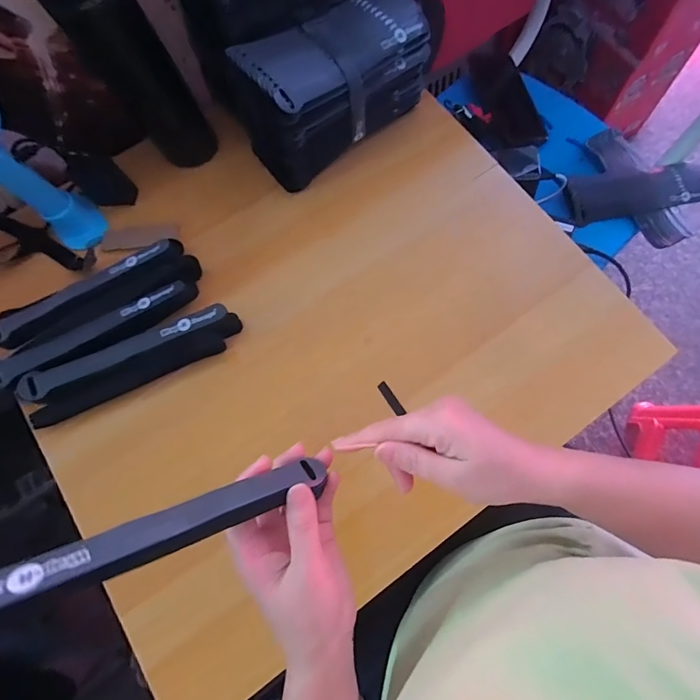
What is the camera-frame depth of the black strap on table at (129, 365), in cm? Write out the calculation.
Edge pixels: (27, 401), (237, 316)
Physical size across the view ≈ 23.1 cm
Size in the image = √((237 − 27)² + (401 − 316)²) = 227 px
Focal length ≈ 400 px
Depth = focal length × physical size / size in the image = 400 × 23.1 / 227 = 40.7 cm
